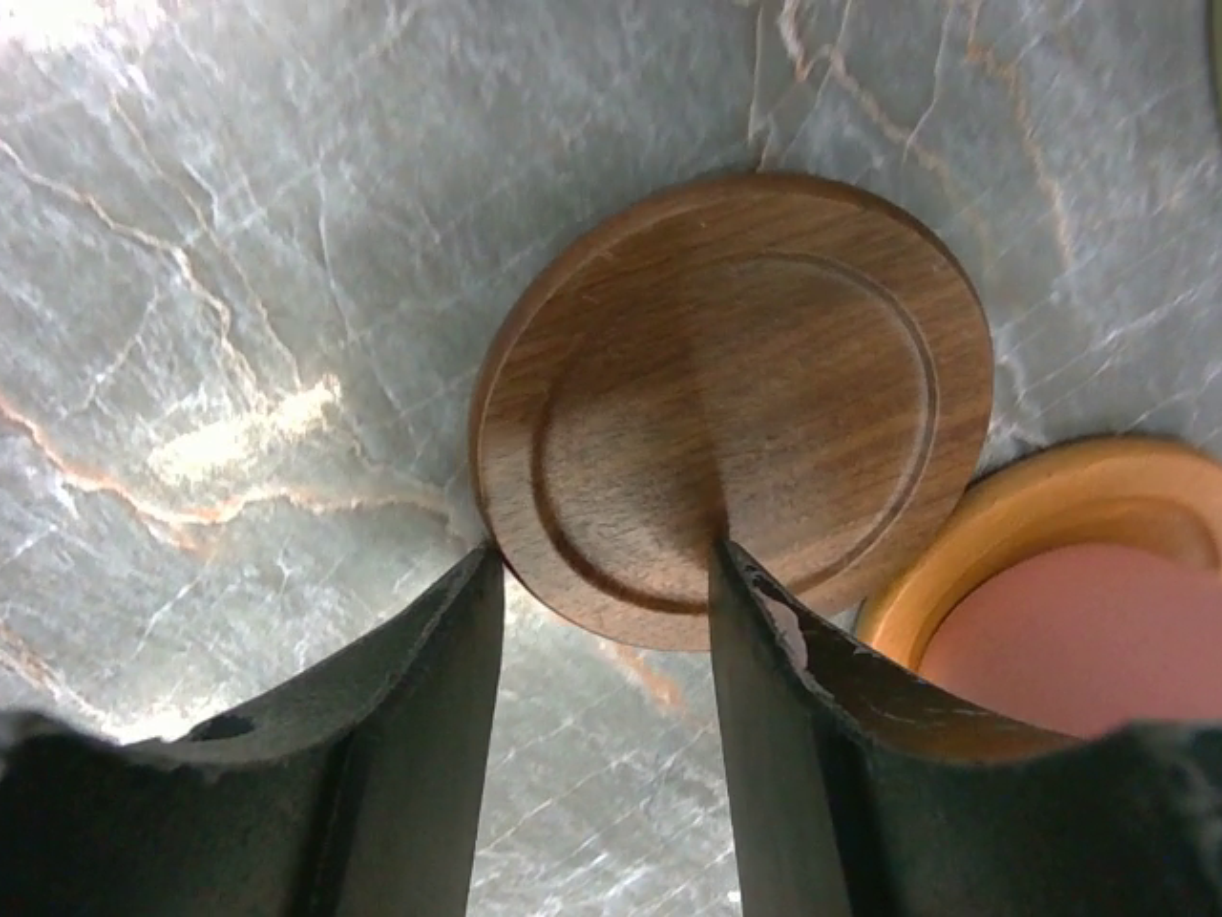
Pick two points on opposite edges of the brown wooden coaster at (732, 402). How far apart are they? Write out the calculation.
True size ≈ 8.6 cm
Opposite edges: (473, 479), (990, 331)
Size in the image = sqrt((990 - 473)^2 + (479 - 331)^2) = 538 px
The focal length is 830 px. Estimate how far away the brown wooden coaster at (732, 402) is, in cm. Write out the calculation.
Depth = focal length * true size / size in the image = 830 * 8.6 / 538 = 13.3 cm
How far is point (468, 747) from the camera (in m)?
0.110
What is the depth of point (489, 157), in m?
0.114
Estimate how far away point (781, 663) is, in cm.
9.0
